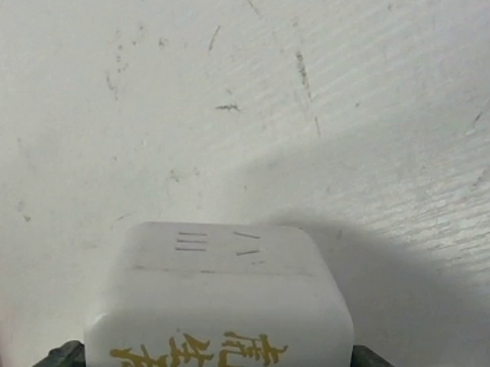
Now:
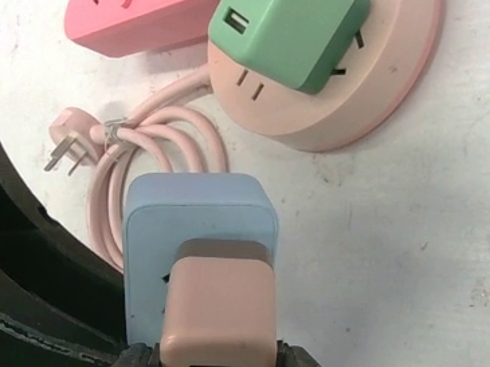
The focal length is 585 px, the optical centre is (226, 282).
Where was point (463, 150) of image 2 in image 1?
out of view
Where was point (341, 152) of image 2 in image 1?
out of view
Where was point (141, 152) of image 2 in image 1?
out of view
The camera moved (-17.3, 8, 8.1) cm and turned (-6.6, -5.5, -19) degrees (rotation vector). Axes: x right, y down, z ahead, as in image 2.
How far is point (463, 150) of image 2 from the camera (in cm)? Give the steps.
In image 1: out of view, so can't triangulate
Depth ≈ 21.8 cm
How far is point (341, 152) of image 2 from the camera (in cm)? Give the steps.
In image 1: out of view, so can't triangulate
Depth ≈ 25.4 cm
